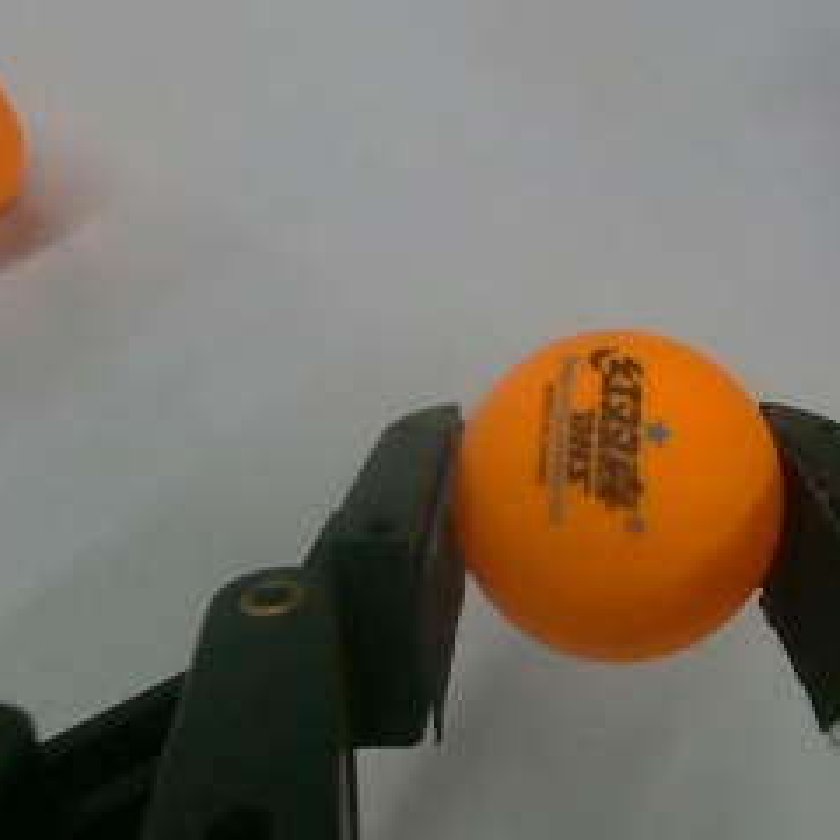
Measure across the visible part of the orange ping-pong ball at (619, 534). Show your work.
Actual size ≈ 3.2 cm
Edge pixels: (619, 334), (619, 659)
Apparent size = 659 − 334 = 325 px
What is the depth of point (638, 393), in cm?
7.1
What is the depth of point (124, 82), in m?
0.208
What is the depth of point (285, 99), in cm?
22.0
